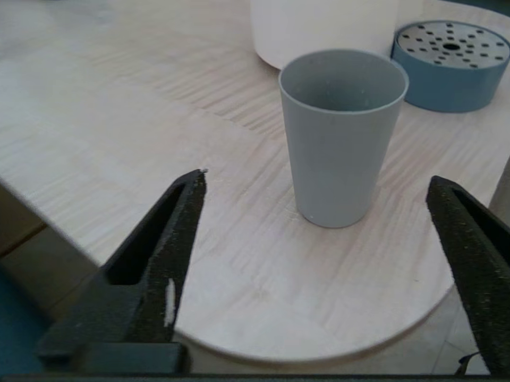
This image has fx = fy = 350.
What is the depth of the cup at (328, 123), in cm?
26.0
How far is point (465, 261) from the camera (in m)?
0.09
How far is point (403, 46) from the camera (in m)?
0.38
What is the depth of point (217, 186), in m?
0.32
